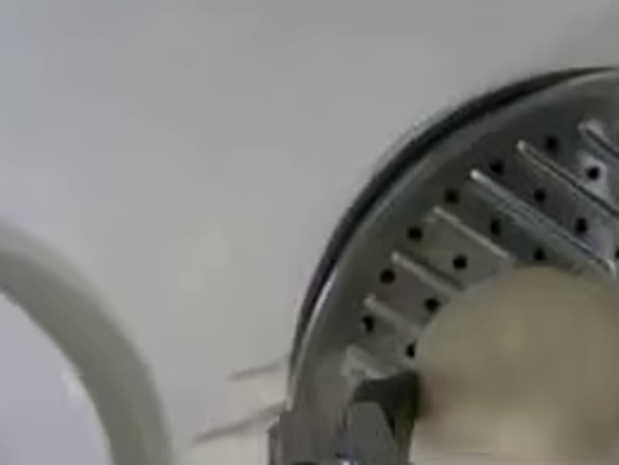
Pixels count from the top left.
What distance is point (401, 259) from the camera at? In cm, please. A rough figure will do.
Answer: 35 centimetres
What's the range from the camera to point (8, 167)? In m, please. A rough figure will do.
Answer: 0.50 metres
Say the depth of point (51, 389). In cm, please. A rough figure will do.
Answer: 49 centimetres
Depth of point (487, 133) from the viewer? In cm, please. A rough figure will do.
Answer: 33 centimetres
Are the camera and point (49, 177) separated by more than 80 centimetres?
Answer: No
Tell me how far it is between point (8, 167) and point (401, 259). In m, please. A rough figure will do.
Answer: 0.26 metres
